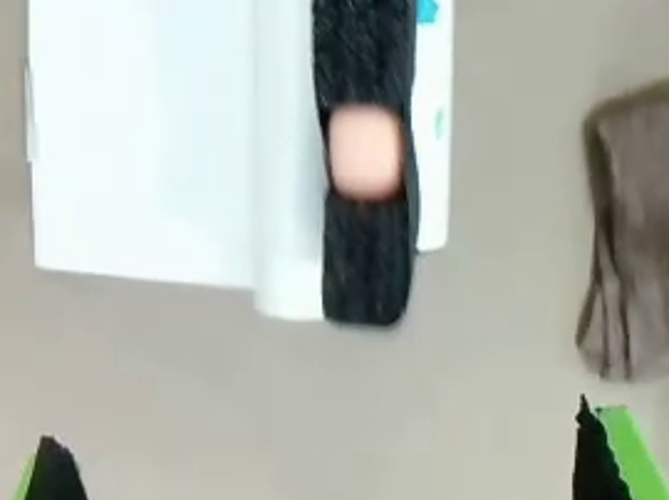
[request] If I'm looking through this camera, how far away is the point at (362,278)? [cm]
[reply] Roughly 19.1cm from the viewpoint.
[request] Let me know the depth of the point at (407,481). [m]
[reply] Estimated at 0.427m.
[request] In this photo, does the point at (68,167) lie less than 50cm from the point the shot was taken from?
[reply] yes
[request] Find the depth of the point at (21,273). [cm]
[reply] Roughly 29.9cm.
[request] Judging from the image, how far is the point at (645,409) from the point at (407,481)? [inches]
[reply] Somewhere around 7.7in.
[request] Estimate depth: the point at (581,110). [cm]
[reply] About 45.2cm.
